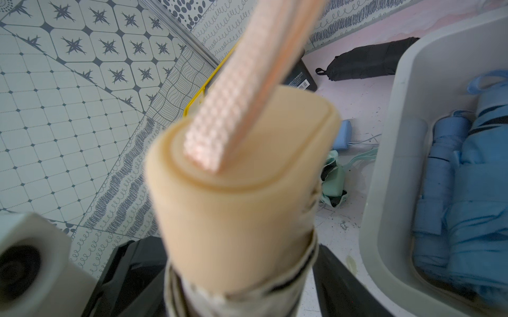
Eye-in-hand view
**how much do we shift the wrist sideways to center the fingers on the white rectangular plastic storage box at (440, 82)
[centimetres] Roughly is fine.**
Right 18 centimeters

**Along the approach direction, how far is the white rectangular plastic storage box past the fingertips, in centimetres? Roughly is fine.**
13 centimeters

**What's the image-vertical offset of the white rectangular plastic storage box from the gripper's line in the wrist camera, in centimetres? Roughly is fine.**
Up 7 centimeters

